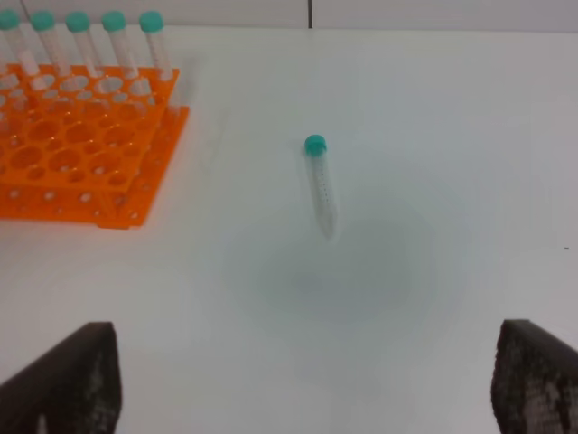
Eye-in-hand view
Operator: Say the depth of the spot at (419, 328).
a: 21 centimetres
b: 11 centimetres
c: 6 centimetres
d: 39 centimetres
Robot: d
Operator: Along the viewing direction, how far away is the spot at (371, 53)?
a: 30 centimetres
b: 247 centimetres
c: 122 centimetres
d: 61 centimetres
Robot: d
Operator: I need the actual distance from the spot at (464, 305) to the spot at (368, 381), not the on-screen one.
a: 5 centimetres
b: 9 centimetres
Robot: b
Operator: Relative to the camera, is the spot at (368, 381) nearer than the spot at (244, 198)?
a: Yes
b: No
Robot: a
